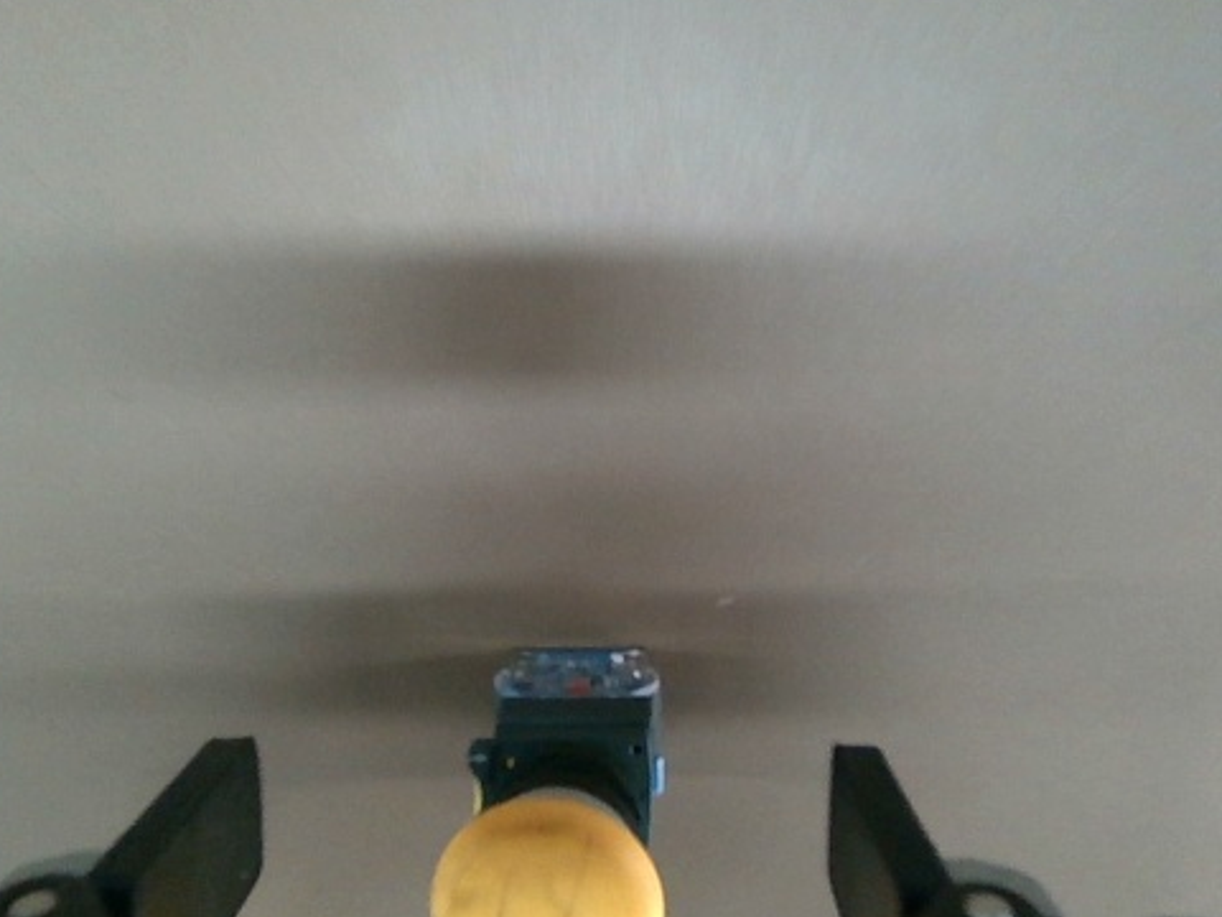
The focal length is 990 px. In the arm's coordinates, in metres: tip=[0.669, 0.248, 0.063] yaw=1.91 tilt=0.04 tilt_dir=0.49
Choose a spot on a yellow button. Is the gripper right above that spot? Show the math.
Yellow button: pixel (551, 892)
Where the gripper would land: (555, 772)
Offset right in the image ≈ 0.000 m
Offset up in the image ≈ -0.013 m
Image right, in the arm's axes = (cos(yaw), sin(yaw)) = (cos(1.91), sin(1.91)) = (-0.333, 0.943)
Image up, in the arm's axes = (-sin(yaw), cos(yaw)) = (-0.943, -0.333)
Move = offset right × image right + offset up × image up = 0.000 × (-0.333, 0.943) + (-0.013) × (-0.943, -0.333) = (0.012, 0.004) m
Target = tip + move = (0.669, 0.248) + (0.012, 0.004) = (0.681, 0.252) m
Length of the move = √(0.012² + 0.004²) = 0.013 m
Lined up (within 0.02 m)? 0.013 < 0.02, so yes
